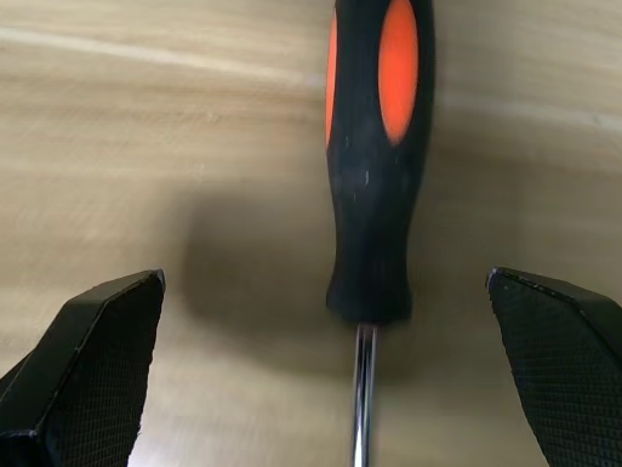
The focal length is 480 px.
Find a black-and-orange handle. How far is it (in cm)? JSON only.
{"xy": [377, 131], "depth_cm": 10.5}
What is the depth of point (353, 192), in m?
0.11
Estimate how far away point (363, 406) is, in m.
0.11
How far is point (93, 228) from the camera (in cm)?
11.6
